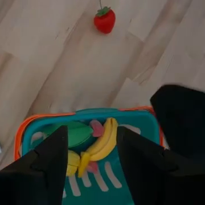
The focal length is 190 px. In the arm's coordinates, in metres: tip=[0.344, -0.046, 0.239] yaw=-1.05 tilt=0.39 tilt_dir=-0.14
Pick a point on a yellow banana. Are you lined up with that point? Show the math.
Yellow banana: at (102, 144)
Going straight down, the gripper lands at: (56, 113)
Gap right in the image ≈ 0.097 m
Gap up in the image ≈ -0.067 m
Image right, in the arm's axes = (cos(yaw), sin(yaw)) = (cos(-1.05), sin(-1.05)) = (0.498, -0.867)
Image up, in the arm's axes = (-sin(yaw), cos(yaw)) = (0.867, 0.498)
Move = gap right × image right + gap up × image up = 0.097 × (0.498, -0.867) + (-0.067) × (0.867, 0.498) = (-0.010, -0.117) m
New position = tip + move = (0.344, -0.046) + (-0.010, -0.117) = (0.334, -0.163) m
Length of the move = √((-0.010)² + (-0.117)²) = 0.117 m
Lined up (within 0.02 m)? 0.117 ≥ 0.02, so no
